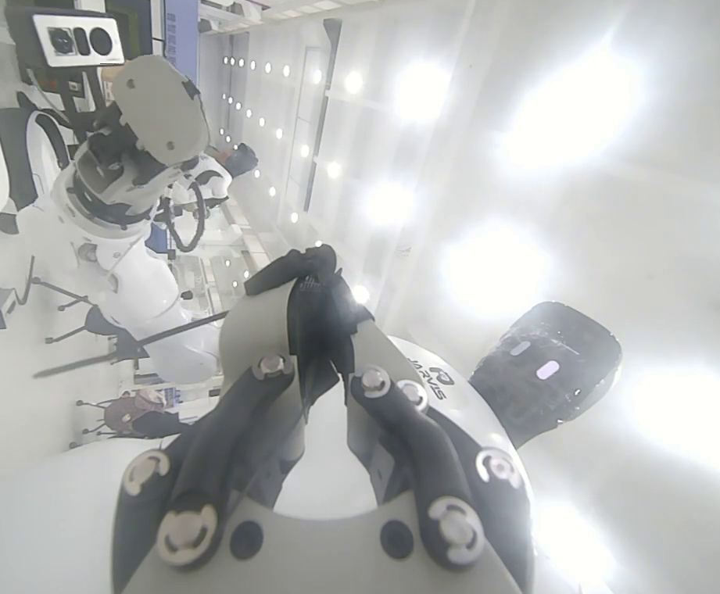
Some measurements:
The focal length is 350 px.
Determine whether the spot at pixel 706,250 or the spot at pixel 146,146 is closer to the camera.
the spot at pixel 146,146

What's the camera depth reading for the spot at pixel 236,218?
6.59 m

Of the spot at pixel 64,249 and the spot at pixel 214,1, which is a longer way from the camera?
the spot at pixel 214,1

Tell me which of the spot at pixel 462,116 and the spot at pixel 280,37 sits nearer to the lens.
the spot at pixel 462,116

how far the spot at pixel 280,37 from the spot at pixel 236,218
3.46 m

